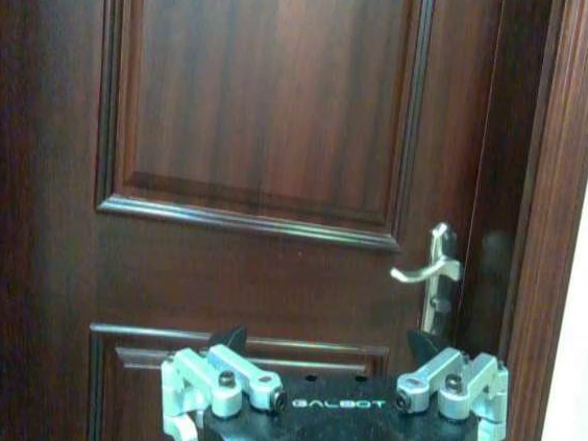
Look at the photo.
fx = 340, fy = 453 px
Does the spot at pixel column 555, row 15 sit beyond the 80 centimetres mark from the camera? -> No.
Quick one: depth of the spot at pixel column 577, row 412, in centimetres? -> Somewhere near 49 centimetres.
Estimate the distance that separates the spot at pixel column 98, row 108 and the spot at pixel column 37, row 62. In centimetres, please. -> Somewhere around 8 centimetres.
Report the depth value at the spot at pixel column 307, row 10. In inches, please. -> Maybe 19 inches.
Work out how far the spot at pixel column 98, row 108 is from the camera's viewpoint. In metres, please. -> Approximately 0.47 metres.
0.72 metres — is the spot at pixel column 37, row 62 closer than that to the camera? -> Yes.
